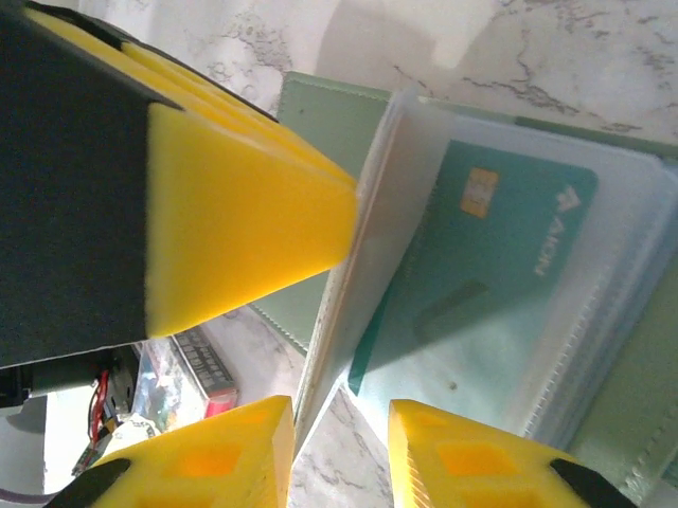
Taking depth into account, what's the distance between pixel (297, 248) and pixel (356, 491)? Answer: About 4.7 inches.
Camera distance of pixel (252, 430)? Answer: About 2.9 inches.
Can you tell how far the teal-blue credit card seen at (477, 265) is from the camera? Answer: About 4.1 inches.
